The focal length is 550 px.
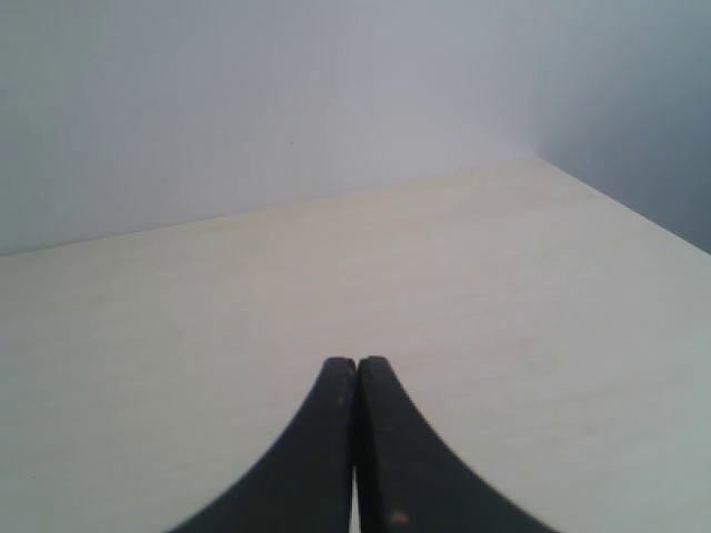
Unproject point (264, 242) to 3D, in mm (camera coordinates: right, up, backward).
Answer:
(-98, 2, -607)

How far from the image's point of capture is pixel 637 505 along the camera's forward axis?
0.303 m

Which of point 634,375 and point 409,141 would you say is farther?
point 409,141

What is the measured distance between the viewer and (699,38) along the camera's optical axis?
69.6 cm

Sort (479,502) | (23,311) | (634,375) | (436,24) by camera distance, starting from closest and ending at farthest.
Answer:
(479,502) < (634,375) < (23,311) < (436,24)

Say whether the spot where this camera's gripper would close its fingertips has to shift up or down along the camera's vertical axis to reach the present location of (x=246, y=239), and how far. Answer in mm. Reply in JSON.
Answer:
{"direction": "up", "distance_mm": 40}

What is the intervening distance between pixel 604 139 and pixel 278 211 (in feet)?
1.478

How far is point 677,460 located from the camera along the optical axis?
326 millimetres

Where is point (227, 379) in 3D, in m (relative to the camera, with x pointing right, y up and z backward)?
(-0.096, -0.102, -0.416)

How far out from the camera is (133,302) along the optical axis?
1.713 feet

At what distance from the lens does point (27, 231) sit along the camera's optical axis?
638mm

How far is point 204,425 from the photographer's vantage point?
37.7cm

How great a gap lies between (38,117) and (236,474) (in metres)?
0.443

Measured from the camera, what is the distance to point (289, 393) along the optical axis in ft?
1.302

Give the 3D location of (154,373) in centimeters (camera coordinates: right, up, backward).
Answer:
(-15.5, -10.1, -42.9)

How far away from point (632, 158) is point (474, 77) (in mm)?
284

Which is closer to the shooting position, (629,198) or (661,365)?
(661,365)

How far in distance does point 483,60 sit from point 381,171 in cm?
17.7

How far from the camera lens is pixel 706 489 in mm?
308

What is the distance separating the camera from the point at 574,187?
669mm

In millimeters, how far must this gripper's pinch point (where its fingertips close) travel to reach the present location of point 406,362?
304

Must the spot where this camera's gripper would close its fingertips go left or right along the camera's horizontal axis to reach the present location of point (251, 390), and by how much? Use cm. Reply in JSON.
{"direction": "left", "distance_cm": 7.7}

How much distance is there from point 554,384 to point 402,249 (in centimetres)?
22.4

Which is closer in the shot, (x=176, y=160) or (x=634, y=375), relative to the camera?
(x=634, y=375)

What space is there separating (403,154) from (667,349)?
0.381 metres

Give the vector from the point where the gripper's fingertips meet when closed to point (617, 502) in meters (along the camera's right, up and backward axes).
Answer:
(0.144, -0.109, -0.186)

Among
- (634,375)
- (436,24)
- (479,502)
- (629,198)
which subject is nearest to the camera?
(479,502)
